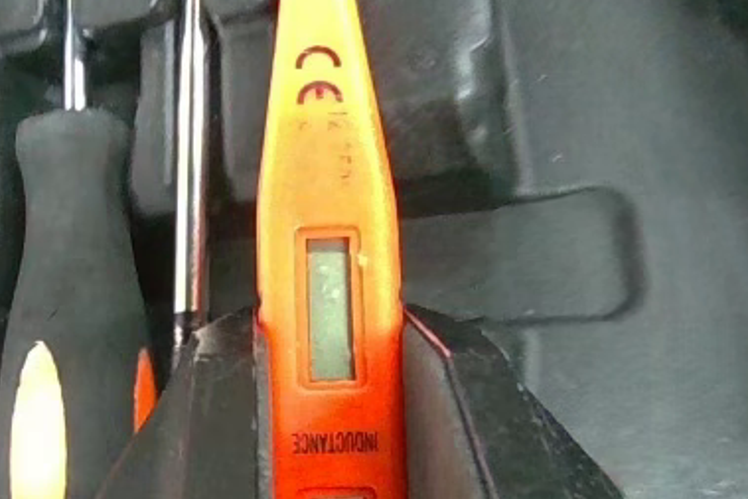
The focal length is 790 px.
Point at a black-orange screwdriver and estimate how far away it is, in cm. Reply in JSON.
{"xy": [52, 470], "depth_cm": 10.7}
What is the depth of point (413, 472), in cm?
8.4
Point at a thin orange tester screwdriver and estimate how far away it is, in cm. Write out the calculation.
Location: (324, 312)
Opposite edges: (258, 270), (398, 264)
Size in the image = sqrt((398 - 258)^2 + (270 - 264)^2) = 140 px
Actual size ≈ 1.7 cm
Depth = focal length * actual size / size in the image = 790 * 1.7 / 140 = 9.6 cm
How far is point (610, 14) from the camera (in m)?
0.116
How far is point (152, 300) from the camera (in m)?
0.122
